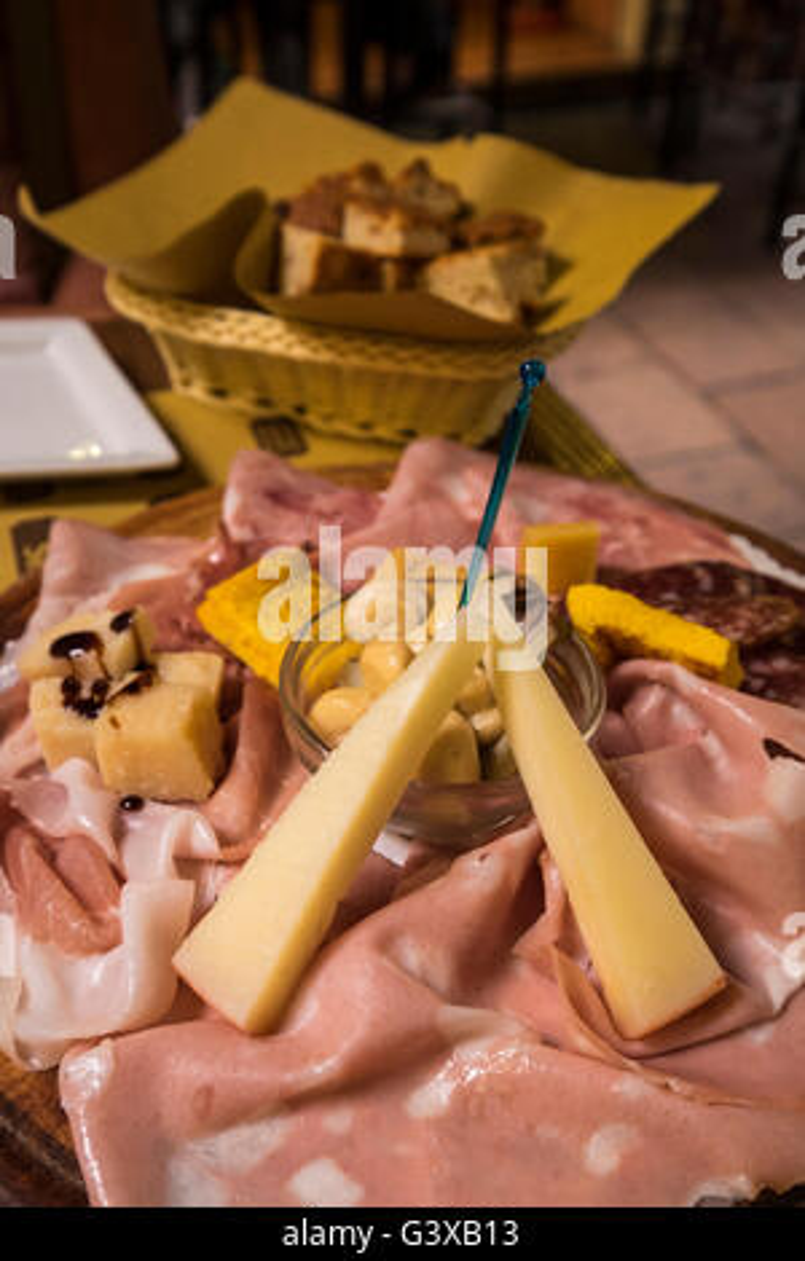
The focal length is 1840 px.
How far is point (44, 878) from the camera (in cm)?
52.4
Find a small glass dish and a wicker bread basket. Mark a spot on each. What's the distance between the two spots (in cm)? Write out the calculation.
Small glass dish: pixel (441, 800), depth ≈ 51.5 cm
Wicker bread basket: pixel (334, 371), depth ≈ 72.2 cm
Gap across the image ≈ 15.4 cm
Depth gap = 72.2 - 51.5 = 20.7 cm
Total distance = √(gap across the image² + depth gap²) = √(15.4² + 20.7²) = 25.8 cm
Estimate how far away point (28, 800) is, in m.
0.543
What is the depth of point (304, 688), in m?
0.551
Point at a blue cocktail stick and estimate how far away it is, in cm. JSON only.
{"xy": [503, 468], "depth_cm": 50.2}
